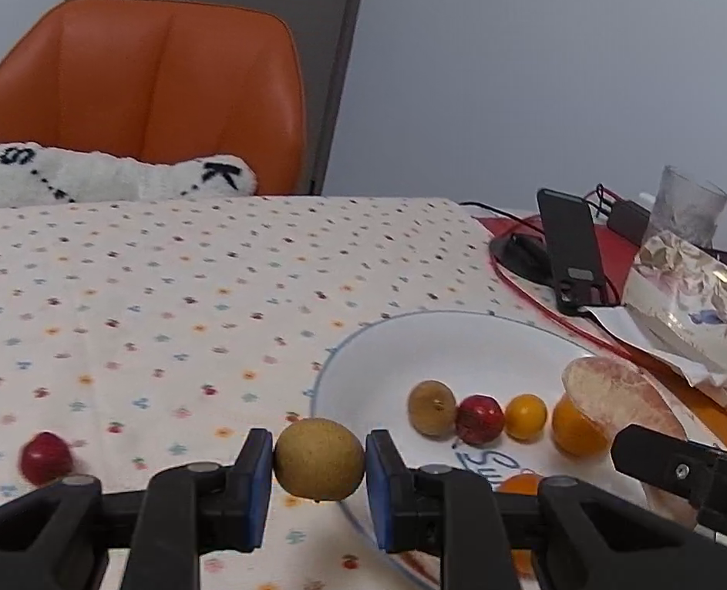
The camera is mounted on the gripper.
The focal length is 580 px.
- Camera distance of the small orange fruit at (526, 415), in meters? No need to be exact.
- About 0.29 meters.
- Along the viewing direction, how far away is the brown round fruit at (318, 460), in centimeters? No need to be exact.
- About 14 centimeters.
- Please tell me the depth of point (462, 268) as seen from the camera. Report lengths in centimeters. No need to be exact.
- About 49 centimeters.
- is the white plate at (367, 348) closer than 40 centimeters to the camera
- Yep.
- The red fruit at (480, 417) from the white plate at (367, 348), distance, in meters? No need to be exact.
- About 0.07 meters.
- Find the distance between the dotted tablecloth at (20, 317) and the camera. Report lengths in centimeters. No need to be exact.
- About 30 centimeters.
